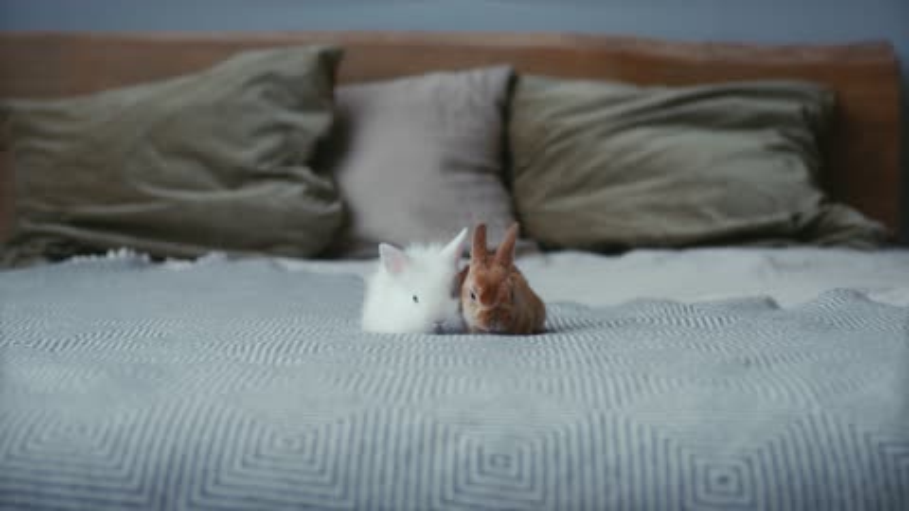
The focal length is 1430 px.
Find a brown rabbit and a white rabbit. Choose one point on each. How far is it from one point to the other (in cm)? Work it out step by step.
Brown rabbit: at (499, 290), depth ≈ 166.5 cm
White rabbit: at (415, 288), depth ≈ 174.7 cm
Gap across the image ≈ 9.9 cm
Depth gap = 174.7 − 166.5 = 8.2 cm
Total distance = √(gap across the image² + depth gap²) = √(9.9² + 8.2²) = 12.9 cm
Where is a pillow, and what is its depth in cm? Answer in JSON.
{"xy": [673, 163], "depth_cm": 264.0}
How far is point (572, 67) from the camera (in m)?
2.987
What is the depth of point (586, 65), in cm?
298.3
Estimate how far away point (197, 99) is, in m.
2.662
